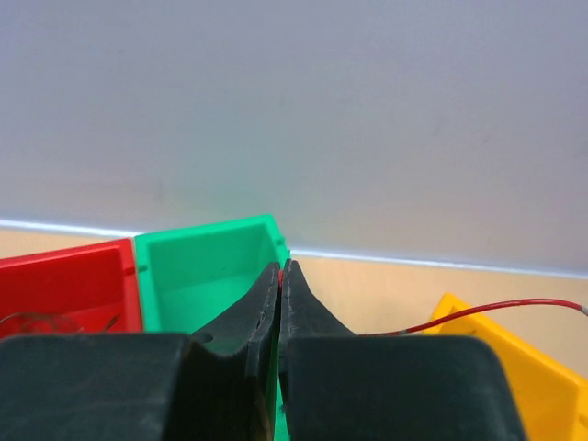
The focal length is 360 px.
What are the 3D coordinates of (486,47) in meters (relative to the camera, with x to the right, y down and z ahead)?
(0.136, -0.125, 0.256)

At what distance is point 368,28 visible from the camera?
0.817ft

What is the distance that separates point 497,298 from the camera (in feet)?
1.325

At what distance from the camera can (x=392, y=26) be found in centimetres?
24.8

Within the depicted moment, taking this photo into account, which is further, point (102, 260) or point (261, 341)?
point (102, 260)

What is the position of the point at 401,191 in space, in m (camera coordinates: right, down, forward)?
(0.103, -0.031, 0.356)

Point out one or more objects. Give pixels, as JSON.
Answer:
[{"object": "thin red wire", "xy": [501, 304]}]

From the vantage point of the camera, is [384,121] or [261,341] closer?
[261,341]

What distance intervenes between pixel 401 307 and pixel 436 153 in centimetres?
16.1

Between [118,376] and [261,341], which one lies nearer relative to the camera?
[118,376]

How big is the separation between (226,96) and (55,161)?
18.5 centimetres

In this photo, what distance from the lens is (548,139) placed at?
30.8 centimetres

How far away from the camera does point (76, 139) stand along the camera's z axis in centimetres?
32.2

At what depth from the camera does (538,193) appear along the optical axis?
351 mm

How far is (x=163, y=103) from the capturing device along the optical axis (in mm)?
295

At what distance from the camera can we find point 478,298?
1.314ft

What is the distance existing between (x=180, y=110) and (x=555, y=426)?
0.382 m

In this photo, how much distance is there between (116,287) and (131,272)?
41 mm
